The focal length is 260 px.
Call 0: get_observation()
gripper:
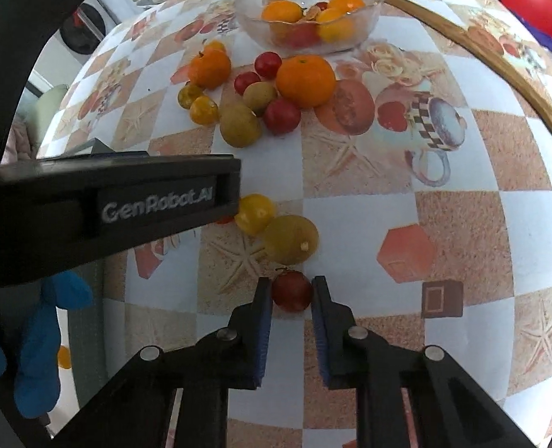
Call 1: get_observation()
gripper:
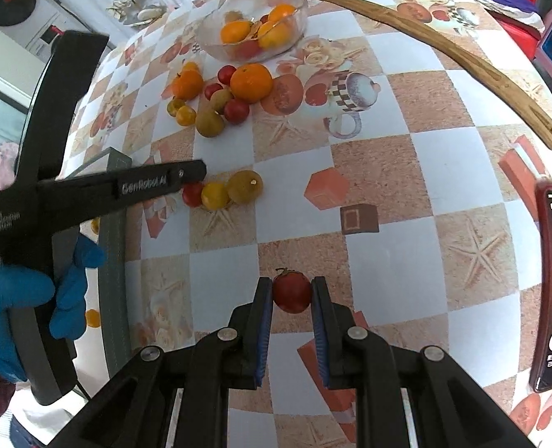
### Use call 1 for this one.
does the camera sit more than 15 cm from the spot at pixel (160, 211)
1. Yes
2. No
1

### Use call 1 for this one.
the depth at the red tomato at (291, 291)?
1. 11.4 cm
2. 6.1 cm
1

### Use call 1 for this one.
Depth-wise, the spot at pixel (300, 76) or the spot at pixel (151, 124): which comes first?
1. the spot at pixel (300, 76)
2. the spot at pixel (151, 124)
1

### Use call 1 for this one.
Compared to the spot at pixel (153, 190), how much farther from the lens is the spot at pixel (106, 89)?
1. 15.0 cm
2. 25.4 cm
2

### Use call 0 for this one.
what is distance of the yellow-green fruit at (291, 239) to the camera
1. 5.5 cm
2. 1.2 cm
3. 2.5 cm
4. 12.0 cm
4

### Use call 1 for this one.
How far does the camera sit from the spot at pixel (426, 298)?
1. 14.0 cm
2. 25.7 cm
1

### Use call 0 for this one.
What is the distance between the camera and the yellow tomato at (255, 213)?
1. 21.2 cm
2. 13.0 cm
2

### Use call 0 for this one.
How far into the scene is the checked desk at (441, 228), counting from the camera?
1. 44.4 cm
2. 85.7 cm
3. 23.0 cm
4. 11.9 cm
4

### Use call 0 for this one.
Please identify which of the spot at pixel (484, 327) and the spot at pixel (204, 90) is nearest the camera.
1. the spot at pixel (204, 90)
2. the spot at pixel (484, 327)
2

